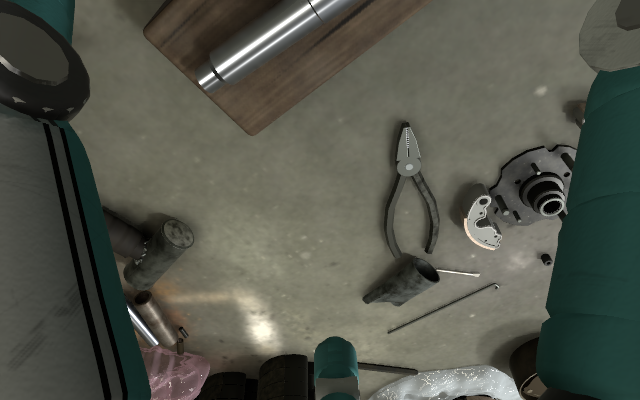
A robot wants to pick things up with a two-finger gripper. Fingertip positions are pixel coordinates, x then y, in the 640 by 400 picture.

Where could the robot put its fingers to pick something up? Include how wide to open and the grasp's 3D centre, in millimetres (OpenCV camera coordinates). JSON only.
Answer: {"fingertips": [[473, 181], [474, 245]], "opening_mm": 90, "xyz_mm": [160, 16, 481]}

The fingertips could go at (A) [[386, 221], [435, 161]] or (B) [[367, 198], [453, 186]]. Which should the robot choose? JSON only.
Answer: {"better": "B", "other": "finger_hits_object"}

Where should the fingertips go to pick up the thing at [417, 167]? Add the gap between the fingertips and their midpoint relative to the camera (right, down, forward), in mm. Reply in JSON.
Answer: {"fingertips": [[369, 206], [450, 194]], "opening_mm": 83, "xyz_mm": [91, 1, 470]}

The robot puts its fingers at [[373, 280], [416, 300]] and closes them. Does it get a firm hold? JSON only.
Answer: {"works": true}

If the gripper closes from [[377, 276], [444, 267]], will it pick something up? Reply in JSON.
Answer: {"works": true}

